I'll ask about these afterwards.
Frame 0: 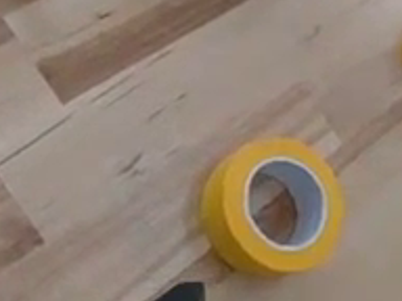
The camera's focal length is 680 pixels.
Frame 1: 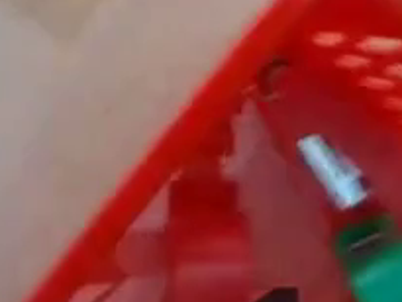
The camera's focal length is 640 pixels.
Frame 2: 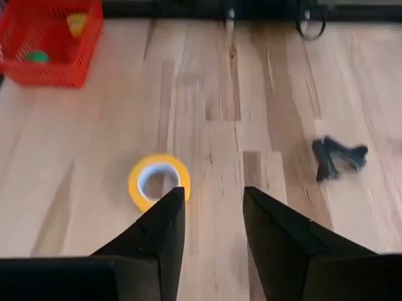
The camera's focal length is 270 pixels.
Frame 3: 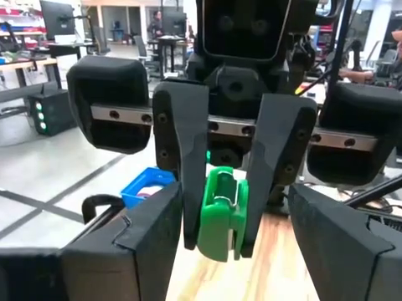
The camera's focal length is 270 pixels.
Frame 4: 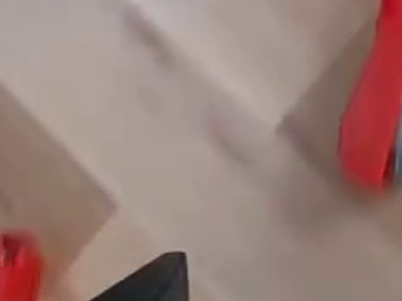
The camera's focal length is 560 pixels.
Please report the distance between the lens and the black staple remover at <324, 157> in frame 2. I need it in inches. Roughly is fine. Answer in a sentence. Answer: Along the camera's viewing axis, the black staple remover at <324, 157> in frame 2 is 12 inches out.
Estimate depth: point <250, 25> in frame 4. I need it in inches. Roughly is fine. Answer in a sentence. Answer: The camera sees point <250, 25> in frame 4 at a depth of 6 inches.
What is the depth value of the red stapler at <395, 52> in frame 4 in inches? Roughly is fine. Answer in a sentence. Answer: The red stapler at <395, 52> in frame 4 lies at roughly 5 inches from the camera.
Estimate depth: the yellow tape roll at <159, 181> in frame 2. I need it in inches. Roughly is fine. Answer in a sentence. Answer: The camera sees the yellow tape roll at <159, 181> in frame 2 at a depth of 12 inches.
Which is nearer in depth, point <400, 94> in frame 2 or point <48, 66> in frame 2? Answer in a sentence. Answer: Out of point <400, 94> in frame 2 and point <48, 66> in frame 2, closest to the camera is point <48, 66> in frame 2.
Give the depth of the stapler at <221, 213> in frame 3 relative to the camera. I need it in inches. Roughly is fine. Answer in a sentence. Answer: The distance between the lens and the stapler at <221, 213> in frame 3 is 4 inches.
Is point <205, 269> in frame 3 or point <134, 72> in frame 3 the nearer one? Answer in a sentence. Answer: Comparing how far point <205, 269> in frame 3 and point <134, 72> in frame 3 are from the camera, the nearer is point <134, 72> in frame 3.
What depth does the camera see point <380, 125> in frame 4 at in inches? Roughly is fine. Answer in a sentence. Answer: Seen from the camera, point <380, 125> in frame 4 lies at a depth of 5 inches.
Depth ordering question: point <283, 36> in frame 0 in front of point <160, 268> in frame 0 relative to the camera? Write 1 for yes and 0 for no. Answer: 0
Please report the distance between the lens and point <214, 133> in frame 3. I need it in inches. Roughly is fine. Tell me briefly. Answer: Point <214, 133> in frame 3 sits 7 inches from the camera.
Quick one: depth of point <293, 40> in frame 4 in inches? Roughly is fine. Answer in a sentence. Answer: The camera is separated from point <293, 40> in frame 4 by 6 inches.
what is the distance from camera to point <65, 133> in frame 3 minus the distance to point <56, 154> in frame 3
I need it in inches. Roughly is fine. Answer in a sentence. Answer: Along the depth axis, point <65, 133> in frame 3 lies beyond point <56, 154> in frame 3 by 26 inches.
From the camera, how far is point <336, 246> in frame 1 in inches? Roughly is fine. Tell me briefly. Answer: The depth at point <336, 246> in frame 1 is 6 inches.
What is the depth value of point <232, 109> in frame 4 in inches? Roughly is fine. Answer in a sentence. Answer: Point <232, 109> in frame 4 has a depth from the camera of 6 inches.
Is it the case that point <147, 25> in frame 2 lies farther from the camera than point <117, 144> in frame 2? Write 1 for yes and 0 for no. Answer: 1
